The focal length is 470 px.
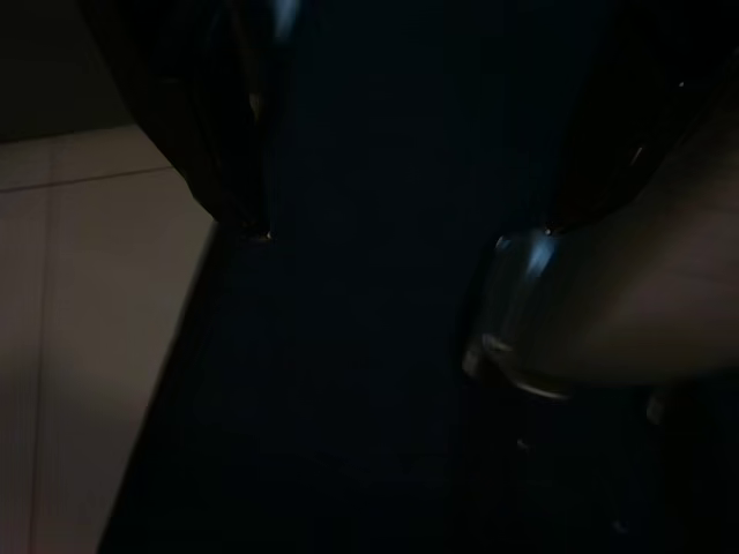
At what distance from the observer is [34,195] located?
0.827m

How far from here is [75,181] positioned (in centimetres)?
82.1

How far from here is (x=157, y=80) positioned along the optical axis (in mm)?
68

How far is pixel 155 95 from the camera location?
0.069m

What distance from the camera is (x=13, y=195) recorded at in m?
0.830

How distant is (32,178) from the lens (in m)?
0.829

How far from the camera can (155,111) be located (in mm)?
71

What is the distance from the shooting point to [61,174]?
825mm
